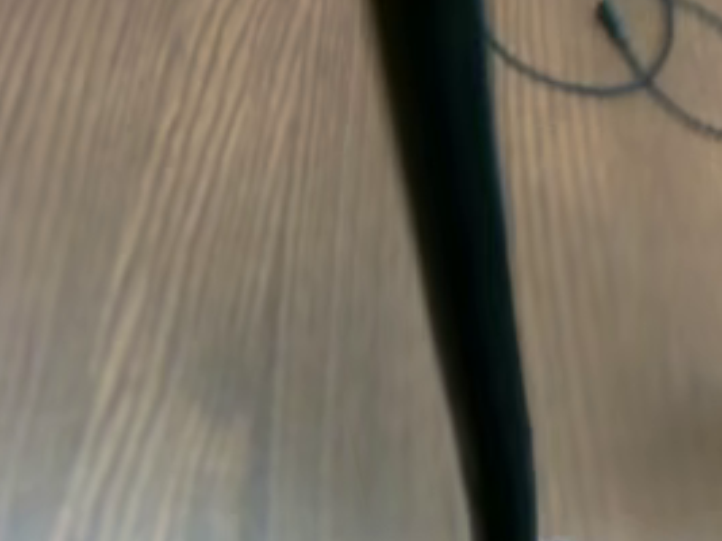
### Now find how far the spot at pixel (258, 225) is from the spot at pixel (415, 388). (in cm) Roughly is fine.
Straight line: 12 cm.

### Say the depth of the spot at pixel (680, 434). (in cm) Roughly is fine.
Approximately 42 cm.

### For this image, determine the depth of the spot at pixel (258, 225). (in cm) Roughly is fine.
Looks like 47 cm.

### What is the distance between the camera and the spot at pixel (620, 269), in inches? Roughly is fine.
Its depth is about 18 in.

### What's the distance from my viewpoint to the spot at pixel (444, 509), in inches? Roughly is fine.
15 in, roughly.

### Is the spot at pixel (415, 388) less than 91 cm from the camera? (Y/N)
Y

